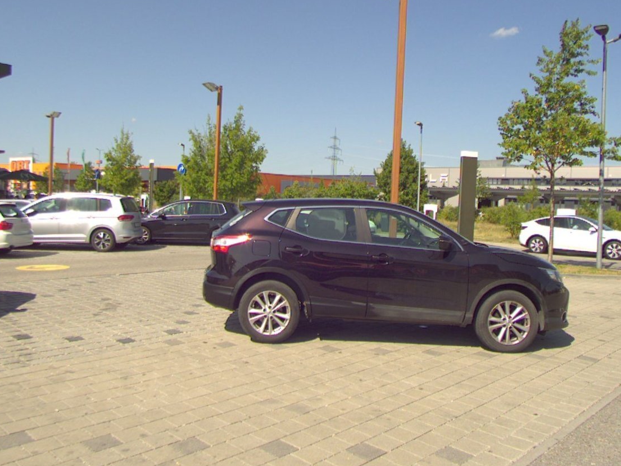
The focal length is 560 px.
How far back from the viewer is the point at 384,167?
38.2 metres

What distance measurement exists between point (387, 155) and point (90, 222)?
26.5 meters

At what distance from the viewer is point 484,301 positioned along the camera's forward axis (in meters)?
6.25

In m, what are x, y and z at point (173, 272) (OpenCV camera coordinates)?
(-2.86, 0.79, 11.60)

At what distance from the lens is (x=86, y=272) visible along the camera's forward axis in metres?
11.1

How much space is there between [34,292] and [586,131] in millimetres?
13000

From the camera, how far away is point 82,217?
1596cm

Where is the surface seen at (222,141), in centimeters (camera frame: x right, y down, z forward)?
(-360, -359, 2260)

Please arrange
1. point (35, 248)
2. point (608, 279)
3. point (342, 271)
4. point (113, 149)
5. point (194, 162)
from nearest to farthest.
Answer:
point (342, 271) → point (608, 279) → point (35, 248) → point (194, 162) → point (113, 149)

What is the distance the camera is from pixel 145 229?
18.6 meters

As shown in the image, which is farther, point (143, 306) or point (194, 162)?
point (194, 162)

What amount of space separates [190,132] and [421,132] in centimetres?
1304

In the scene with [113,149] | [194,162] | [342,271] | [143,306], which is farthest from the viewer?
[113,149]

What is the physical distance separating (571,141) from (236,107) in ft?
44.2

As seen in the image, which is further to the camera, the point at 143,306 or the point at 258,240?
the point at 143,306

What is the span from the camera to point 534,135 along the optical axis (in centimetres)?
1412

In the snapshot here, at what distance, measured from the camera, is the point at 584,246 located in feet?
74.2

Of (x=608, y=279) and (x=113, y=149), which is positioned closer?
(x=608, y=279)

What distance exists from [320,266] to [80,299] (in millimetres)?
4106

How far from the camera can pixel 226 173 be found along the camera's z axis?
22.8m

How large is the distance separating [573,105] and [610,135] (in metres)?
1.19

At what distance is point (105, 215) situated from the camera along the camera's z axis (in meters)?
16.0

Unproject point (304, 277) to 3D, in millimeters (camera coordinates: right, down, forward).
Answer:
(-66, 464, 6066)
